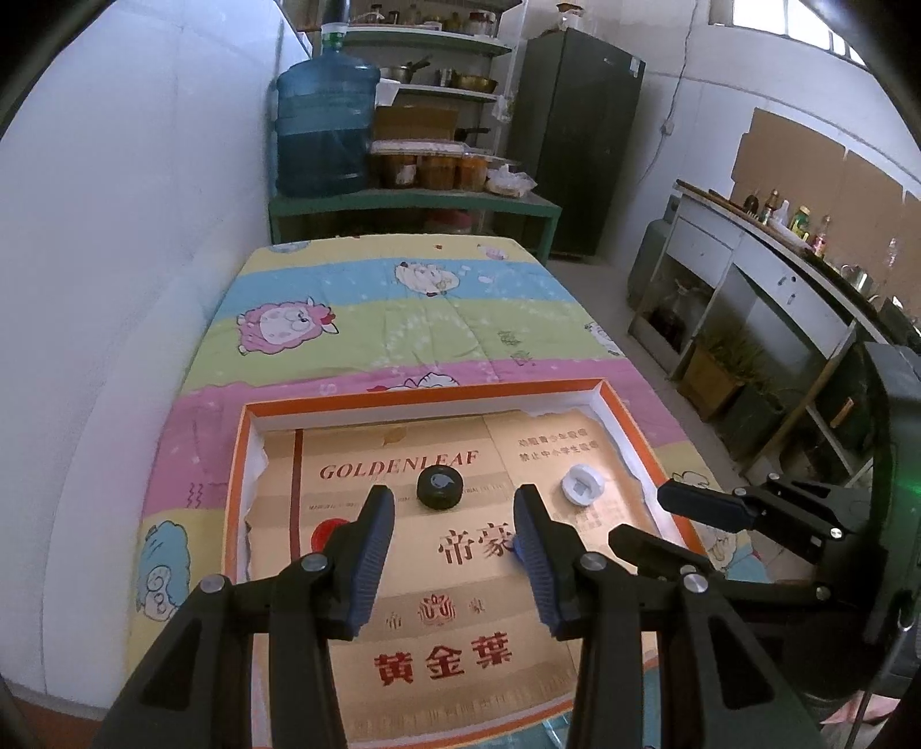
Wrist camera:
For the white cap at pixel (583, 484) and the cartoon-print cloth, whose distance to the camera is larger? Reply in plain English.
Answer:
That would be the cartoon-print cloth.
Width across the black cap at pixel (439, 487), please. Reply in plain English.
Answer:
Roughly 2.9 cm.
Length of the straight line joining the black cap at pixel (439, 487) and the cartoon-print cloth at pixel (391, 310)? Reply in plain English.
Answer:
Around 24.1 cm, point to point.
